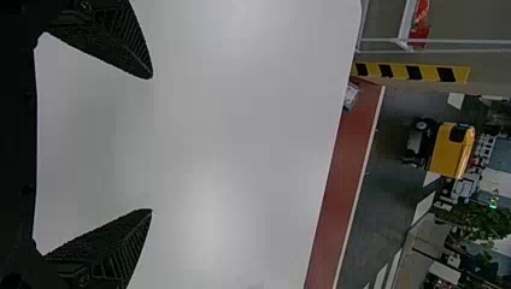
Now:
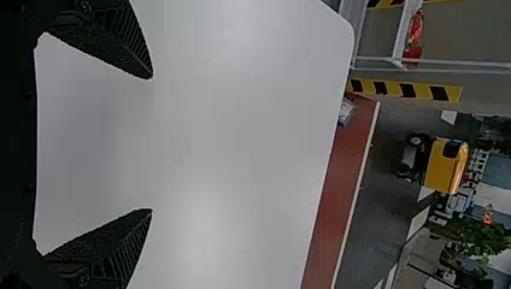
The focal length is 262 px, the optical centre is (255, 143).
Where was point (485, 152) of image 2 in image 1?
[492, 137]
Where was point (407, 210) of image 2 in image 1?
[412, 195]
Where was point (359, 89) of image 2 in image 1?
[364, 73]
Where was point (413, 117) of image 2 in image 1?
[419, 102]
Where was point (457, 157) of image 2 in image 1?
[463, 141]
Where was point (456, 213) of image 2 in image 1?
[461, 199]
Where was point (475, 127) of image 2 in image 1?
[482, 111]
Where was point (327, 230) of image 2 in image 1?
[332, 215]
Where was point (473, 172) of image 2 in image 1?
[479, 158]
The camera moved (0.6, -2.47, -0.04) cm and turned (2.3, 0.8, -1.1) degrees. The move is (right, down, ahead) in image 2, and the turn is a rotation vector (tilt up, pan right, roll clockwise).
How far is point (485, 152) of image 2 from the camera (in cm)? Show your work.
Match in image 1: (492, 137)
Lens distortion: small
Corrected for the turn = (492, 137) rotated by (-2.3, -0.8, 1.1) degrees = (485, 152)
Disparity in x = 485 − 485 = 0 px, too small to triangulate
Depth by eye ≈ 1090.2 cm
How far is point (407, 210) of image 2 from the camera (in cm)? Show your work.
Match in image 1: (412, 195)
Lens distortion: small
Corrected for the turn = (412, 195) rotated by (-2.3, -0.8, 1.1) degrees = (407, 209)
Disparity in y = 209 − 210 = -1 px, too small to triangulate
Depth by eye ≈ 511.6 cm
